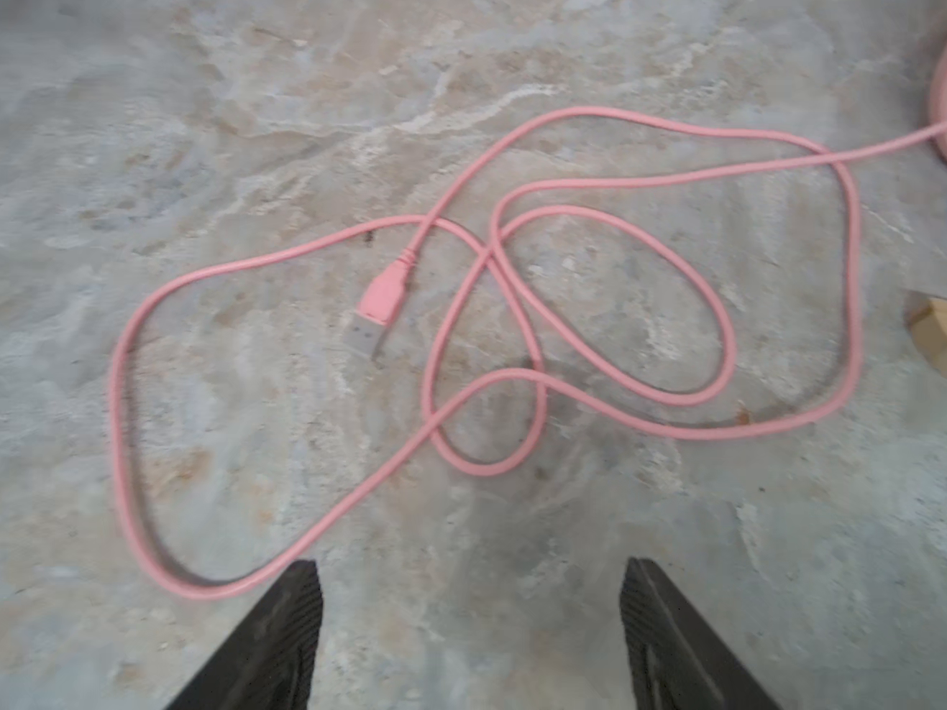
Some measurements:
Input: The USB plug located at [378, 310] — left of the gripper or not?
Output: yes
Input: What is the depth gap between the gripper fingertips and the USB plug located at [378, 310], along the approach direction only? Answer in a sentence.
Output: The axial distance from the jaws to the USB plug located at [378, 310] is 0.12 meters.
